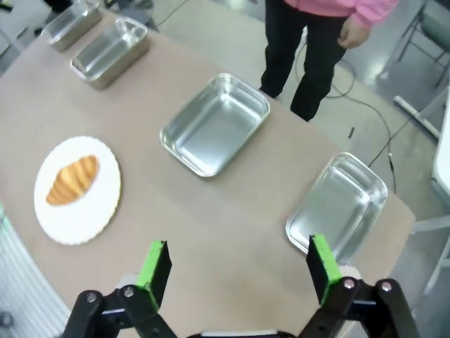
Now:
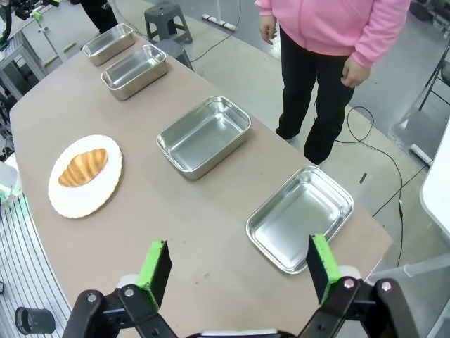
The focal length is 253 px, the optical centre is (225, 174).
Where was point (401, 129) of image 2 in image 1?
[383, 81]
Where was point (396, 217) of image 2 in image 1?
[388, 171]
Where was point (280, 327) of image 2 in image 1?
hidden
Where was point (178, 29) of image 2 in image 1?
out of view
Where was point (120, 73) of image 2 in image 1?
[92, 57]
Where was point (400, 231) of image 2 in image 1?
[392, 183]
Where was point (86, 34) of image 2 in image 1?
[38, 15]
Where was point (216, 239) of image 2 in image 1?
[248, 243]
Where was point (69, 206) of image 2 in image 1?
[67, 229]
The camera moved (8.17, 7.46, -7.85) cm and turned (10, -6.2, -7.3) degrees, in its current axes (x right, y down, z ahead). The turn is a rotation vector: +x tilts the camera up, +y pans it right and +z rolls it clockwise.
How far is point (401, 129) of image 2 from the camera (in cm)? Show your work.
Same point in image 1: (383, 81)
Lens distortion: too large to triangulate
Estimated depth ≈ 157.5 cm
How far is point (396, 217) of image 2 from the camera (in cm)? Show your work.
Same point in image 1: (388, 171)
Lens distortion: too large to triangulate
Estimated depth ≈ 130.3 cm
